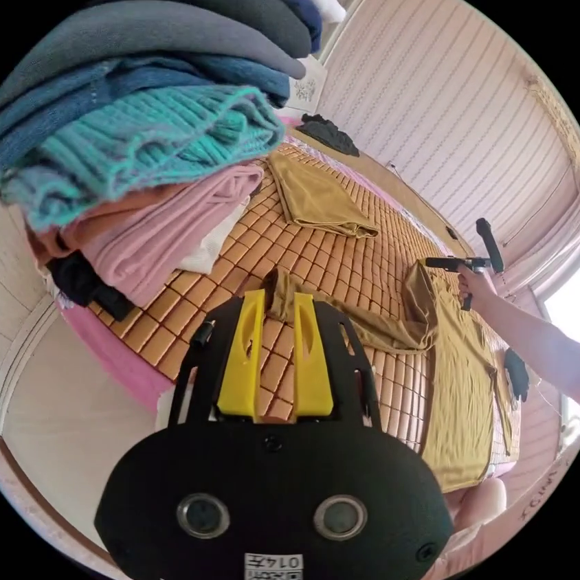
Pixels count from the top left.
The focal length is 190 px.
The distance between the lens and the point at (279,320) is 25 cm.
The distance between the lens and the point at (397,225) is 63 cm.
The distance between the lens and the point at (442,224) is 121 cm.
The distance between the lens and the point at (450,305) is 49 cm.
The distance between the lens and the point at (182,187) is 14 cm.
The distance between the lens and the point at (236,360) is 7 cm.
